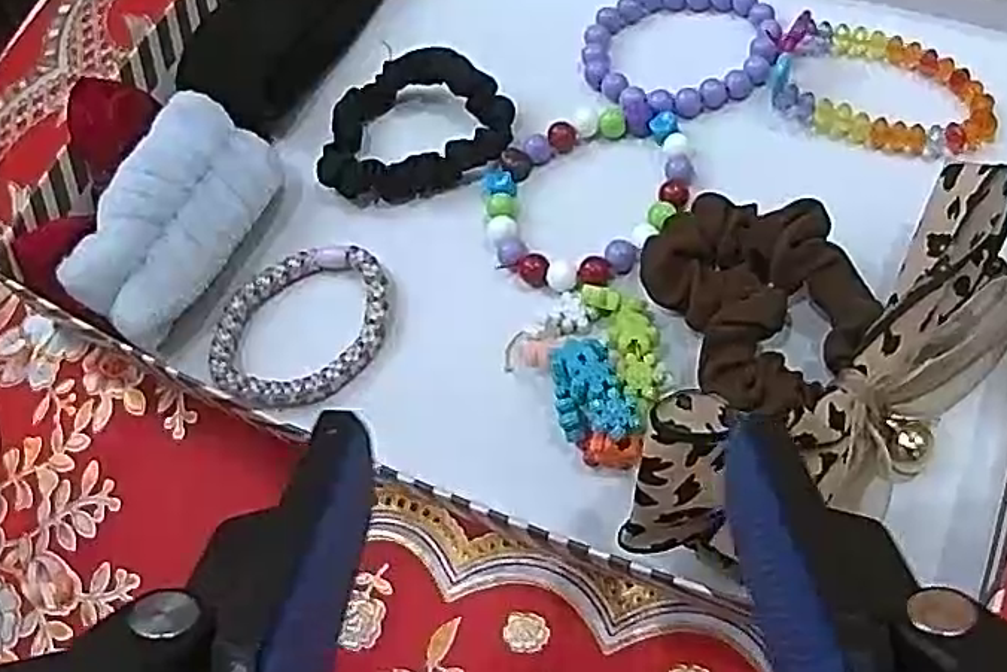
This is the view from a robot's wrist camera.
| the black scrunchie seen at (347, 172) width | 2.6 inches |
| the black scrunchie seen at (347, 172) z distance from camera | 12.1 inches |
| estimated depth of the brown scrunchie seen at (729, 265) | 10.2 inches |
